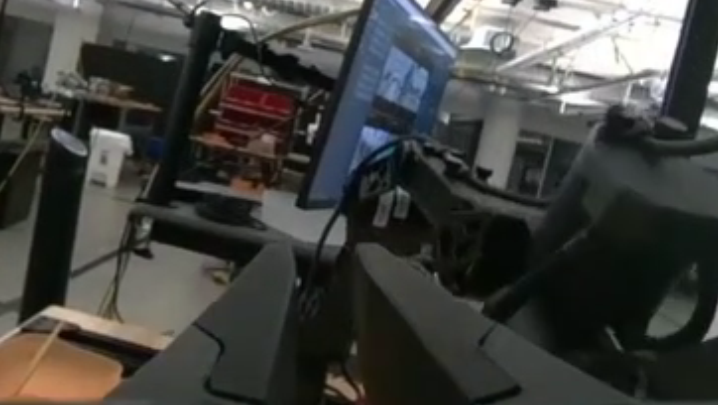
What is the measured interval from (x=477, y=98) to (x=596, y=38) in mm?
1031

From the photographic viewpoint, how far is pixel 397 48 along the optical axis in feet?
4.084

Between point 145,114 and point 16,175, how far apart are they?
4.961 feet

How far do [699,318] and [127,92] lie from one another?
5.520m

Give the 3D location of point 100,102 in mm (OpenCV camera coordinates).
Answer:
(-2225, -857, 5234)

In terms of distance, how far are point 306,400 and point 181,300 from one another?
118.04 inches

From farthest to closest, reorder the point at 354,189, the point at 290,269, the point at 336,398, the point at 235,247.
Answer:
the point at 235,247, the point at 336,398, the point at 354,189, the point at 290,269

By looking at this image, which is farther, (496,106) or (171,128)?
(496,106)

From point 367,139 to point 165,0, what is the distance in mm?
4767

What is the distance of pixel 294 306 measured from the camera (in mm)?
87

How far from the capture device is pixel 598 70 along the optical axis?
5558mm

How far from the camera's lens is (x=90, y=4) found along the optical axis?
5.426 meters

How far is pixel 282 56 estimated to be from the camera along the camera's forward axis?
4.343 ft

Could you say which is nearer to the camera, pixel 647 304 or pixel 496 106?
pixel 647 304

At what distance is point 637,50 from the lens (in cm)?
544.1

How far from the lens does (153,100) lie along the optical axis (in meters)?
5.267

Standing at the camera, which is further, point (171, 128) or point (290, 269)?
point (171, 128)

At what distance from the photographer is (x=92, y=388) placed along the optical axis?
0.681m

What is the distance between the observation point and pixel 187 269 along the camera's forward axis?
14.033 feet

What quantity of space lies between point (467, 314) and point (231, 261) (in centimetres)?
116.5

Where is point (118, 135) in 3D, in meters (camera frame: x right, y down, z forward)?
(-2.100, -0.575, 5.345)

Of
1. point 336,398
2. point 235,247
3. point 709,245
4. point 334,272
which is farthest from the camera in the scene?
point 235,247

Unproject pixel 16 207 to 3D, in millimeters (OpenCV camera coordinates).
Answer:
(-2400, 43, 4231)
